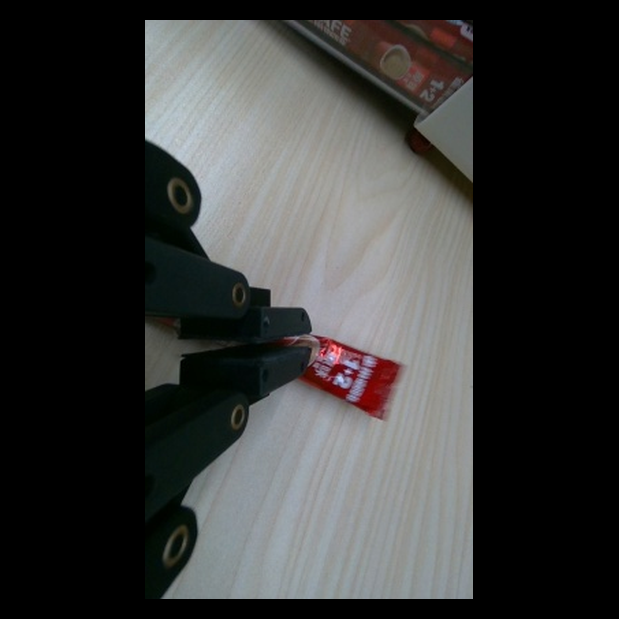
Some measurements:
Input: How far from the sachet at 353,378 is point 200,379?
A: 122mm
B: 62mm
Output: B
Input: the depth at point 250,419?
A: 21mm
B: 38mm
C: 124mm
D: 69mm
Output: C
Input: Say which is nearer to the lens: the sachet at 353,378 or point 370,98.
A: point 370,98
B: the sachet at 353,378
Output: B
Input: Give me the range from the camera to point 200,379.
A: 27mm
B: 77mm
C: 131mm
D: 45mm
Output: B
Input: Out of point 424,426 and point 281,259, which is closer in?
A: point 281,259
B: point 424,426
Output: A
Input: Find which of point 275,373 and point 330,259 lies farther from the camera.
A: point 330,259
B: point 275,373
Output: A
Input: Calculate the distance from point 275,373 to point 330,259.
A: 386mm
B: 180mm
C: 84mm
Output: C
